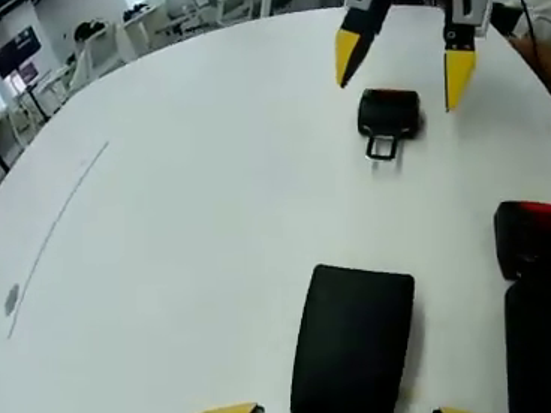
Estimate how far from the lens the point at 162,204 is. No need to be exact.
Approx. 10 in.
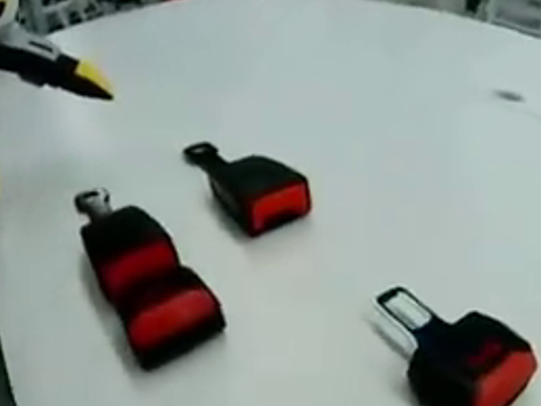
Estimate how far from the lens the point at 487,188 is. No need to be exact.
Approx. 13 in.
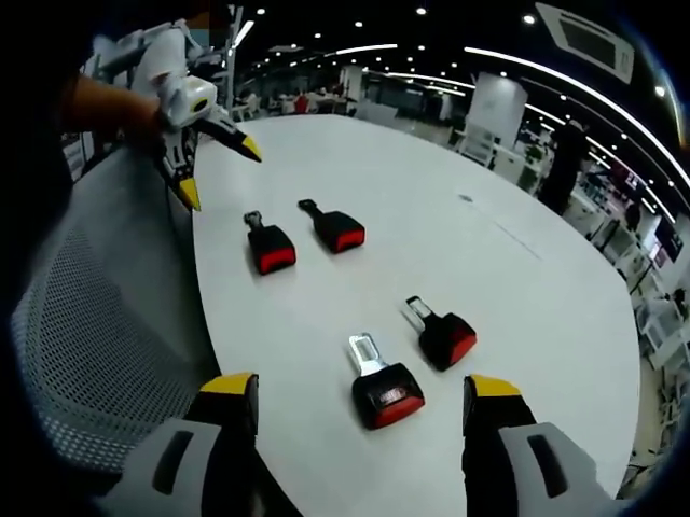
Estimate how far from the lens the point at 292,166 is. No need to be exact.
Approx. 22 in.
